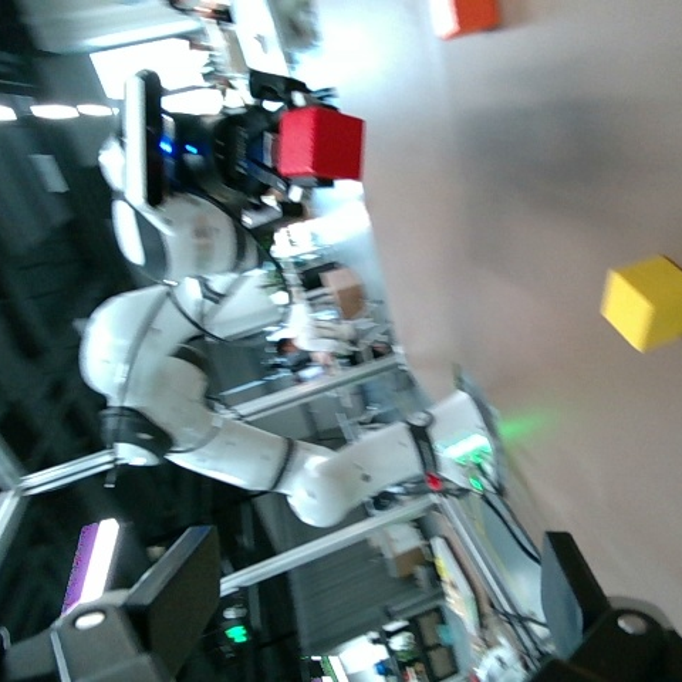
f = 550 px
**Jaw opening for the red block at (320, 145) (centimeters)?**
about 7 centimeters

